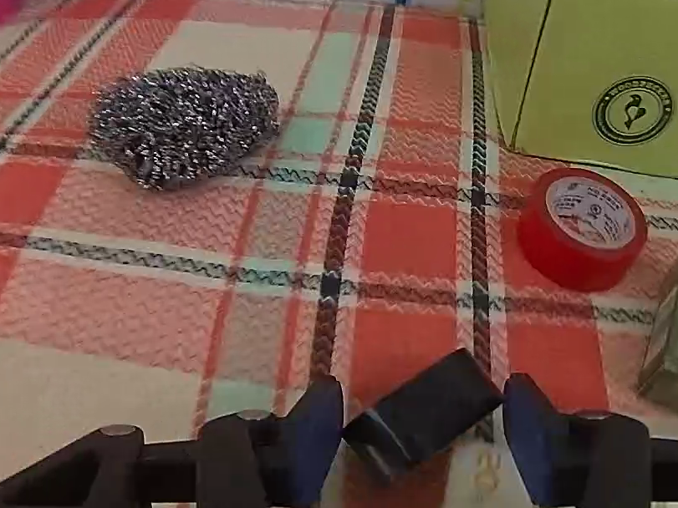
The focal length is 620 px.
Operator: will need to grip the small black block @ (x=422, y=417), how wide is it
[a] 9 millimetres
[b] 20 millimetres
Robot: b
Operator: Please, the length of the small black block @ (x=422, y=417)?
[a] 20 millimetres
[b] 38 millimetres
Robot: b
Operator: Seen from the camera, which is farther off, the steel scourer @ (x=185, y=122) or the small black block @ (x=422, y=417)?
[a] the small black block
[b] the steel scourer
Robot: b
